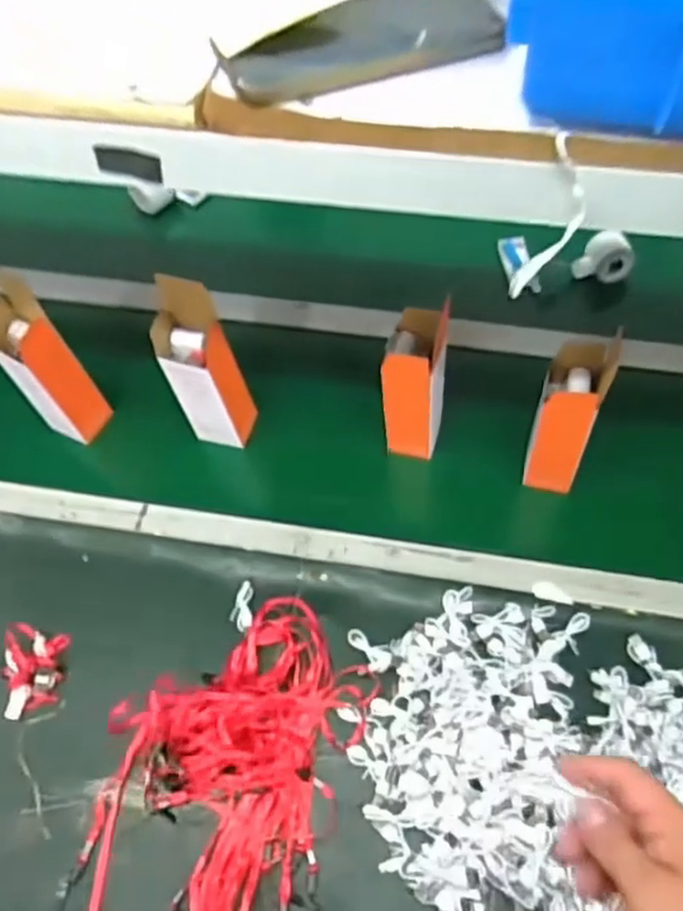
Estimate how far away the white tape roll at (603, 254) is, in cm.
102.1
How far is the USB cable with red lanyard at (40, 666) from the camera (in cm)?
77.2
